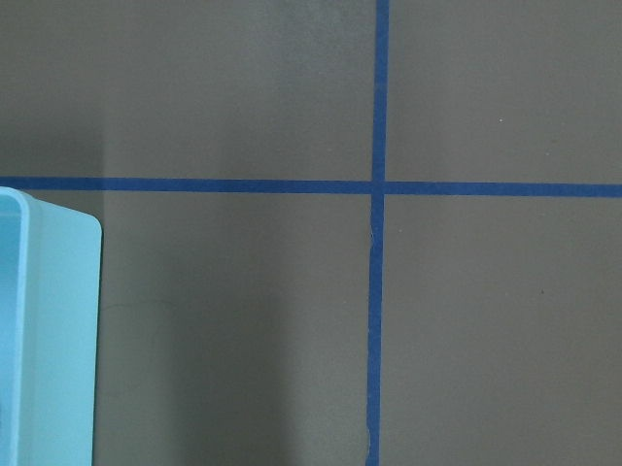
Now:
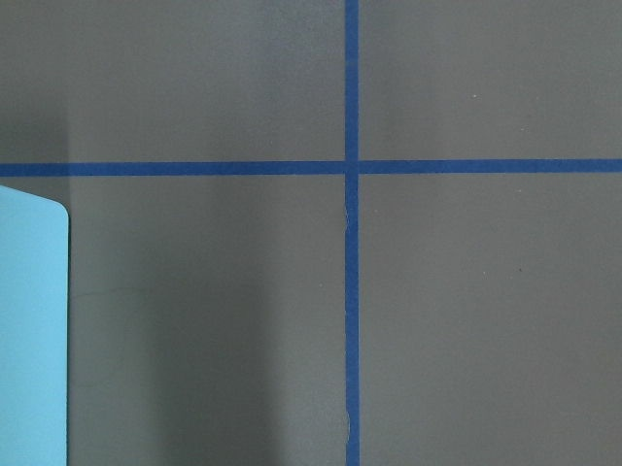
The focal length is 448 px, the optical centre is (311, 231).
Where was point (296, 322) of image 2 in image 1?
[320, 339]
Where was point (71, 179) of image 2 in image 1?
[105, 193]
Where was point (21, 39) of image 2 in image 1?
[62, 57]
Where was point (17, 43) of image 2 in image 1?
[57, 60]
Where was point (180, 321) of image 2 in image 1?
[206, 334]
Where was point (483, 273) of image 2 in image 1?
[506, 295]
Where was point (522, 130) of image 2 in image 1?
[546, 155]
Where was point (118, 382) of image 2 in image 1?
[144, 393]
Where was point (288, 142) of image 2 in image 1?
[316, 162]
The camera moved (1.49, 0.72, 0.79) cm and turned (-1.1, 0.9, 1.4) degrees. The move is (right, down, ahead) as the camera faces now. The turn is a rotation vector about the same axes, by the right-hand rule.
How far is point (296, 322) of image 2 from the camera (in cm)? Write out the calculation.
Same point in image 1: (320, 339)
Lens distortion: small
With the camera's turn undone = (320, 339) rotated by (1.1, -0.9, -1.4) degrees = (315, 330)
Disparity in x = 315 − 296 = 19 px
Pixels from centre = 315 − 311 = 4 px
Depth = (focal length × move right − pixels from centre × move ahead) ÷ disparity = (448 × 1.49 − 4 × 0.79) ÷ 19 = (667.52 − 3.16) ÷ 19 = 664.36 ÷ 19 = 35.0 cm
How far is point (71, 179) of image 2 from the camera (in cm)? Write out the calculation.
Same point in image 1: (105, 193)
Lens distortion: small
With the camera's turn undone = (105, 193) rotated by (1.1, -0.9, -1.4) degrees = (95, 189)
Disparity in x = 95 − 71 = 24 px
Pixels from centre = 95 − 311 = -216 px
Depth = (focal length × move right − pixels from centre × move ahead) ÷ disparity = (448 × 1.49 − (-216) × 0.79) ÷ 24 = (667.52 − (-170.64)) ÷ 24 = 838.16 ÷ 24 = 34.9 cm
